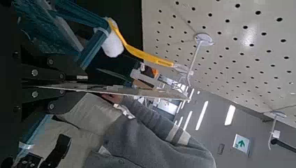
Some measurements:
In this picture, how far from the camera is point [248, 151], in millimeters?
Around 2387 mm
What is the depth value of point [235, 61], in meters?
Around 0.316 m
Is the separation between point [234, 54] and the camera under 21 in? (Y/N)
Y
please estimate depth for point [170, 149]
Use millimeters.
Around 728 mm
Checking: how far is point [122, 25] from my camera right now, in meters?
Around 0.404 m
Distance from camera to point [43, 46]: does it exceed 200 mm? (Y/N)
Y
